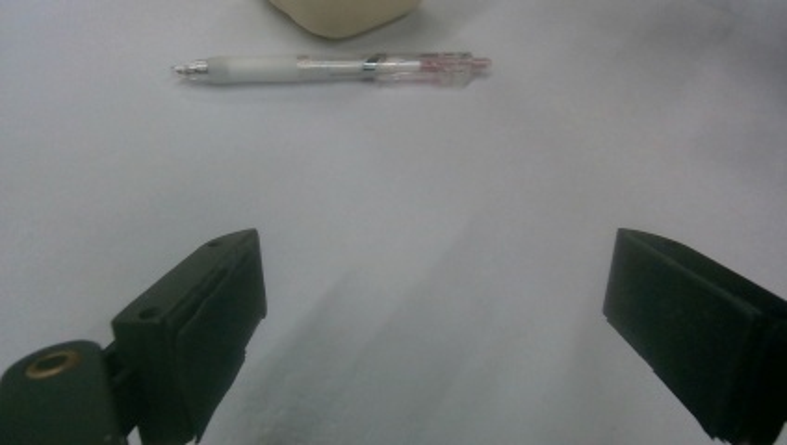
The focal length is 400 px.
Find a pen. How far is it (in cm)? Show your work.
Position in the image: (325, 69)
Edges: (175, 69), (489, 69)
Apparent span = 489 - 175 = 314 px
Real span ~ 15.2 cm
Depth = focal length * real span / apparent span = 400 * 15.2 / 314 = 19.4 cm
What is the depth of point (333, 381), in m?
0.121
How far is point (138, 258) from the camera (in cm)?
13.4
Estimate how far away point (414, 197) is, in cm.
16.2
